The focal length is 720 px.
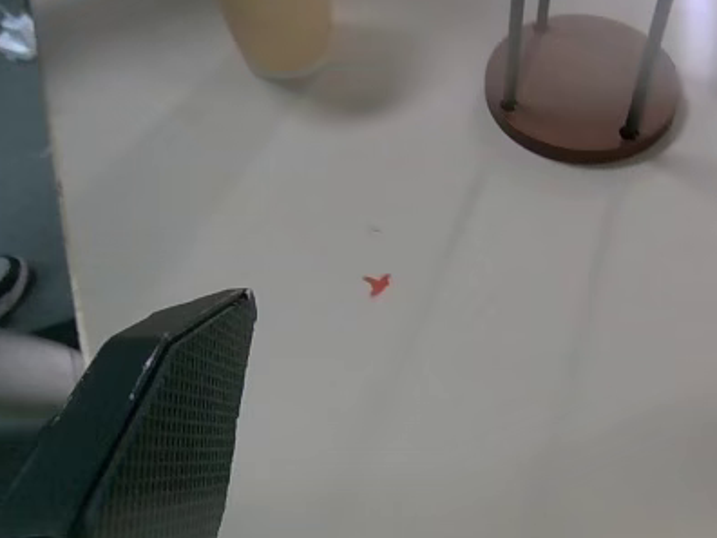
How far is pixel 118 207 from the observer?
1.211ft

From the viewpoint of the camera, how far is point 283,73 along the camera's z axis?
406 millimetres

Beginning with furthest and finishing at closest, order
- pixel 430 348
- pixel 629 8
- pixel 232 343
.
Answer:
pixel 629 8, pixel 430 348, pixel 232 343

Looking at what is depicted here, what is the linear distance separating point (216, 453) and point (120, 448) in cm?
2.4

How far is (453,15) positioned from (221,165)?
0.535ft

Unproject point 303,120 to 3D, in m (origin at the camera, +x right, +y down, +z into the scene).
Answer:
(-0.029, -0.079, 0.385)

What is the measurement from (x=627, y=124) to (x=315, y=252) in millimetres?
170

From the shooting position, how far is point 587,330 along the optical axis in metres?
0.302

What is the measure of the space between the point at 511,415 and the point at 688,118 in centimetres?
19.1

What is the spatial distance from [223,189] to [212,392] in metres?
0.287

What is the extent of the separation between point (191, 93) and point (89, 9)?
108 mm

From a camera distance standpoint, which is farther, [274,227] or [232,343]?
[274,227]

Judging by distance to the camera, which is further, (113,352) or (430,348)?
(430,348)

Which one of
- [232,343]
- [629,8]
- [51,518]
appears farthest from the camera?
[629,8]

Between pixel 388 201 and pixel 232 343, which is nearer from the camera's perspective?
pixel 232 343

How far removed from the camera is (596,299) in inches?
12.16

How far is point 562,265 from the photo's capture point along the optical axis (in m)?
0.320

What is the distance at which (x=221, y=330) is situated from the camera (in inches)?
3.66

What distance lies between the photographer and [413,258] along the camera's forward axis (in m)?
0.330

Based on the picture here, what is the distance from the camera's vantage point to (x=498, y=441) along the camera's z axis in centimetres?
28.2

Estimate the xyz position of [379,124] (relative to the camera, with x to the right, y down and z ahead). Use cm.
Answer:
(1.2, -7.7, 37.6)

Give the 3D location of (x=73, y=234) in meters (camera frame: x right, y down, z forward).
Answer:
(-0.138, -0.017, 0.363)

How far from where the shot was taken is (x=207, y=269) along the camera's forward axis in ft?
1.122
